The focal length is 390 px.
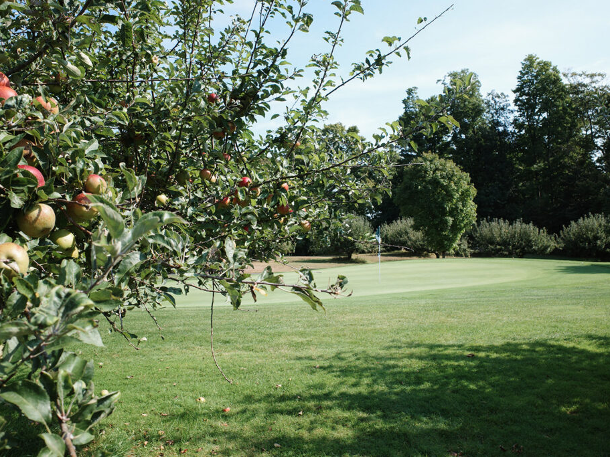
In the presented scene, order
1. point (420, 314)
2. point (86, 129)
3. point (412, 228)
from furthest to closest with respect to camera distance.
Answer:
point (412, 228), point (420, 314), point (86, 129)

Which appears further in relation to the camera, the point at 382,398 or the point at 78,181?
the point at 382,398

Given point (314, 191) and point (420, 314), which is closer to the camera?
point (314, 191)

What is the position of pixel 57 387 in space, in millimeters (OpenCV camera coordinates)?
(-554, 358, 873)

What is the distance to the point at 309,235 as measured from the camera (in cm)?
323

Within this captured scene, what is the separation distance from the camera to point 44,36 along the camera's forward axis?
190 cm

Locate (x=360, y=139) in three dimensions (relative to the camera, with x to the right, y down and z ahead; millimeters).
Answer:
(398, -637, 2772)

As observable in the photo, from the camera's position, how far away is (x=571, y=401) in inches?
172

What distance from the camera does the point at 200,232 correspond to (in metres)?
2.15

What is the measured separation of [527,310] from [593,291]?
4244mm

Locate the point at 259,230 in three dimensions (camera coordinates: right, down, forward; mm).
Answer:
(-308, 13, 2626)

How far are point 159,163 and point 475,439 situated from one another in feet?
12.4

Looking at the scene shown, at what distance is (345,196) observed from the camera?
3457 mm

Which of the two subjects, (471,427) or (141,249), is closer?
(141,249)

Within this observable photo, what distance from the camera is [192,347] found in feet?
22.9

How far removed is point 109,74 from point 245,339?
5536 mm

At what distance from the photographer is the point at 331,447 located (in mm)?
3640

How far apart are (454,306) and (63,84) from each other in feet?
31.2

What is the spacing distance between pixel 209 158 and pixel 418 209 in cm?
2952

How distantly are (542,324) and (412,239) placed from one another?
24.6 metres

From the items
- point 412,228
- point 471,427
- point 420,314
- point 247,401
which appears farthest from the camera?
point 412,228

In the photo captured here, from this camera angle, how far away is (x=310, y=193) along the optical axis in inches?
112

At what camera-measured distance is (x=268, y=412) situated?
4350 mm
